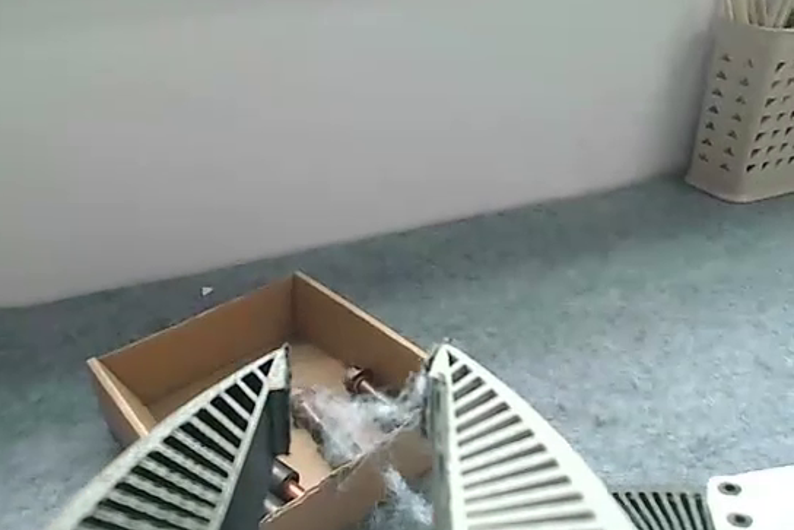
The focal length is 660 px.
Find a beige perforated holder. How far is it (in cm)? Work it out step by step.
Position in the image: (746, 107)
Opposite edges: (736, 202), (763, 28)
Apparent span = √((763 - 736)² + (202 - 28)²) = 176 px
Actual span ≈ 15.8 cm
Distance from the camera = focal length · actual span / apparent span = 660 · 15.8 / 176 = 59.2 cm
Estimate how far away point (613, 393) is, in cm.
41.3
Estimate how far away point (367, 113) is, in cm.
54.0
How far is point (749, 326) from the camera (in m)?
0.465
